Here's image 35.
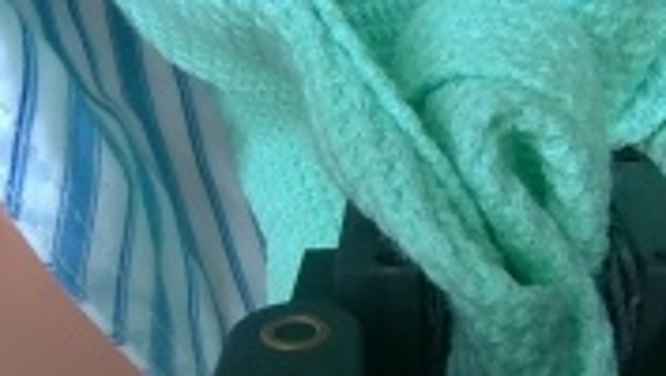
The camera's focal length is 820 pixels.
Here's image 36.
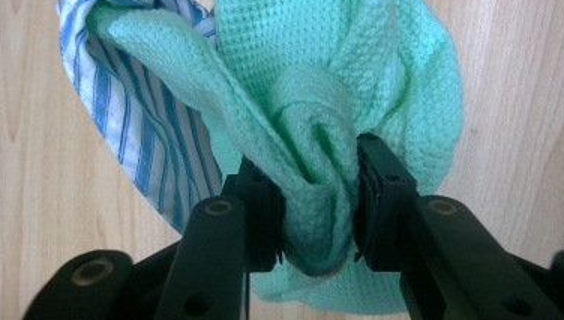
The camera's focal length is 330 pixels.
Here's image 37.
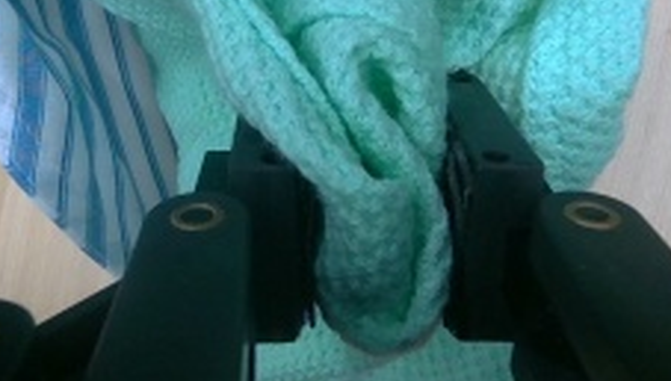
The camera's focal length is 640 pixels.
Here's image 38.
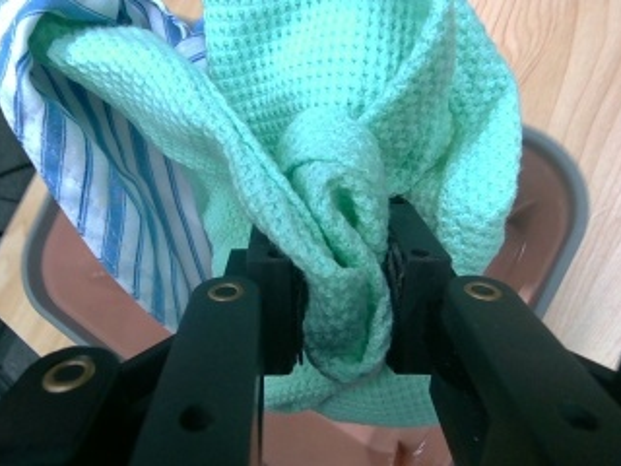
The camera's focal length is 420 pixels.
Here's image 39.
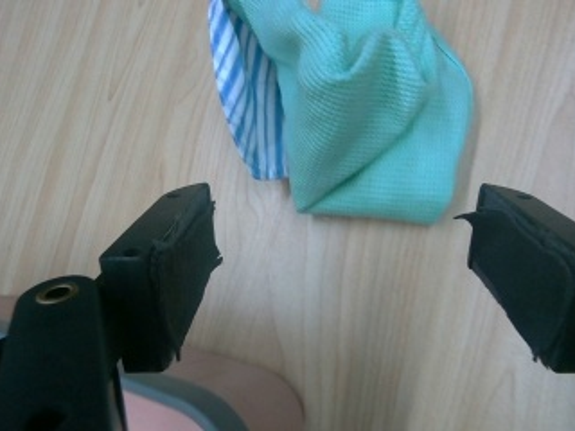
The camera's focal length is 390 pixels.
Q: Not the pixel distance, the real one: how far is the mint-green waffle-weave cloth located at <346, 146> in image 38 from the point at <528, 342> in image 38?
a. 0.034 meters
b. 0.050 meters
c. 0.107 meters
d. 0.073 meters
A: b.
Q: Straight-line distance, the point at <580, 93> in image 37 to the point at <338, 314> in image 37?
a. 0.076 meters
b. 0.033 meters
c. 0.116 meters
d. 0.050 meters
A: d.
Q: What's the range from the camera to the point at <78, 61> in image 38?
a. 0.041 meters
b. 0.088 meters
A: b.
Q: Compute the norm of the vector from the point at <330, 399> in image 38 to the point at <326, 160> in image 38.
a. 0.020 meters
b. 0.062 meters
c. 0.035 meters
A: b.
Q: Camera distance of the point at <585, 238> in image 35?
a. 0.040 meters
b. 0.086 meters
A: b.
